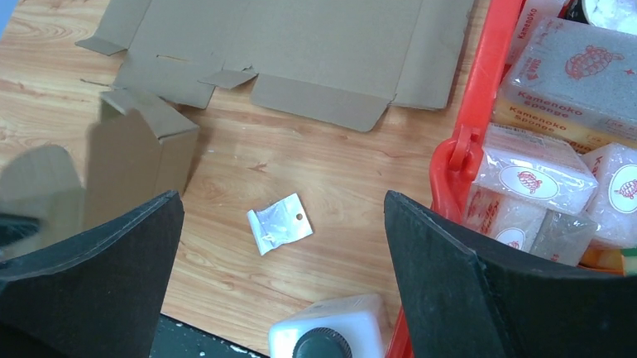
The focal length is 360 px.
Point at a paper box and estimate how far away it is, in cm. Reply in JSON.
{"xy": [343, 31], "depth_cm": 46.3}
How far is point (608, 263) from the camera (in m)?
0.264
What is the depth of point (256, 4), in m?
0.517
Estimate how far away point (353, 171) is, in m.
0.414
